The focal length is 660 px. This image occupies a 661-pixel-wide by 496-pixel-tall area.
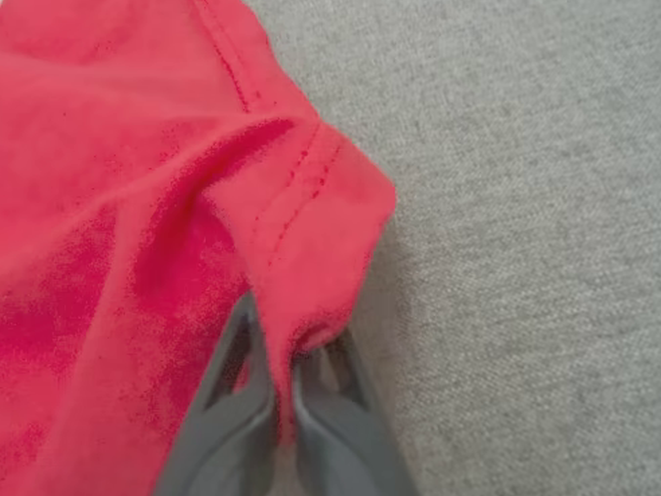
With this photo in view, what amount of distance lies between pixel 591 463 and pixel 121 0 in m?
0.210

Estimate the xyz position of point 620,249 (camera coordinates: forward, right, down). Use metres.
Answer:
(0.133, 0.058, 0.000)

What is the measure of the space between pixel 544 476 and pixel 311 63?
0.136 meters

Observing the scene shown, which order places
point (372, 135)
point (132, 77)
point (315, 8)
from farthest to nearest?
point (315, 8)
point (132, 77)
point (372, 135)

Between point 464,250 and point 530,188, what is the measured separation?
0.071 ft

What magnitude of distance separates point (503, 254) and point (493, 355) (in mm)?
24

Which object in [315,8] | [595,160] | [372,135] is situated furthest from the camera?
[315,8]

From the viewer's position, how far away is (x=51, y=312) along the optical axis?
0.131 m

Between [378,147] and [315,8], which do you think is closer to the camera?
[378,147]

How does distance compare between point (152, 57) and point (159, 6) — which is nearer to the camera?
point (152, 57)

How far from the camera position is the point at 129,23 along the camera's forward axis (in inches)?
8.90

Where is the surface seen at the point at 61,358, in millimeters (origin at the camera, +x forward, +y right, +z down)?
(134, -56, 23)

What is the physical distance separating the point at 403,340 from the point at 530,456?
3.3 cm

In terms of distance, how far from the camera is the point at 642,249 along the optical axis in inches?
5.19

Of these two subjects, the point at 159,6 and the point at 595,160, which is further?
the point at 159,6

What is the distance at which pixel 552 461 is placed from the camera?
0.111 m

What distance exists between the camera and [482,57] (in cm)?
18.1

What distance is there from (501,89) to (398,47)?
0.037m

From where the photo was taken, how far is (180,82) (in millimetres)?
191

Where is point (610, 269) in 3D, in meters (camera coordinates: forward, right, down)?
(0.131, 0.055, 0.004)

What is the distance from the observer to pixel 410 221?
0.149 m

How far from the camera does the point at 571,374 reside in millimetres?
119

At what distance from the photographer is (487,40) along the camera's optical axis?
186mm
